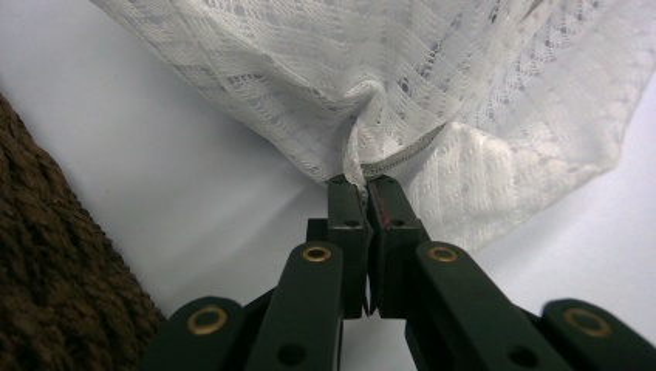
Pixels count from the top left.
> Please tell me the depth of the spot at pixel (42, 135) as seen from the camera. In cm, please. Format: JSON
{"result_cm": 11.5}
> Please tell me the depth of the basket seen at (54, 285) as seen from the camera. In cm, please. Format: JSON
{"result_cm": 7.4}
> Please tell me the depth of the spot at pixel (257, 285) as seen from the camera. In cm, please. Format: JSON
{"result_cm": 10.7}
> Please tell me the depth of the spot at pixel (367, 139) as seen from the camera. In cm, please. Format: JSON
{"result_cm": 9.0}
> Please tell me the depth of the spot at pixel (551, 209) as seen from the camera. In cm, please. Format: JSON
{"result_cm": 11.9}
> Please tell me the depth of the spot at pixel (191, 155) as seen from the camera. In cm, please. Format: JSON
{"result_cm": 11.7}
